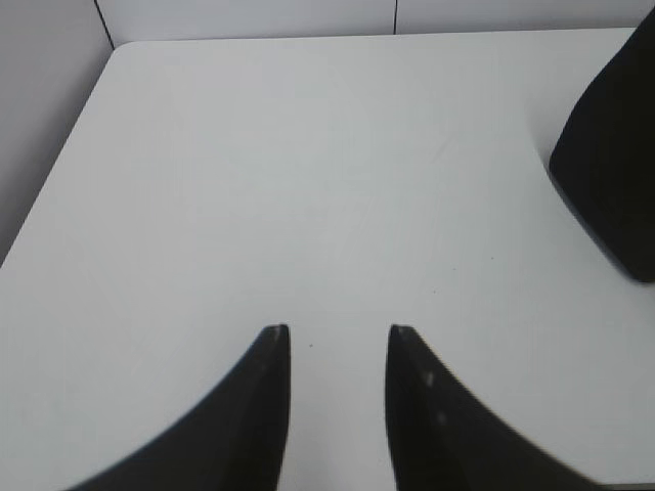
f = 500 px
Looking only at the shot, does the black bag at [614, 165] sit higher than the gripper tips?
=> yes
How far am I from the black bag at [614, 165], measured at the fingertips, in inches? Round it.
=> 16 in
